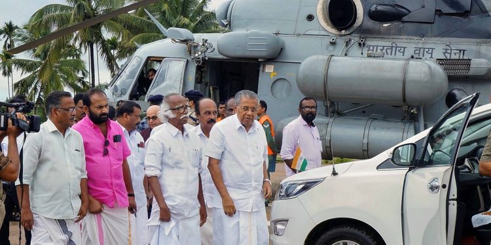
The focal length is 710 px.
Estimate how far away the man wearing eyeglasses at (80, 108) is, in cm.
784.0
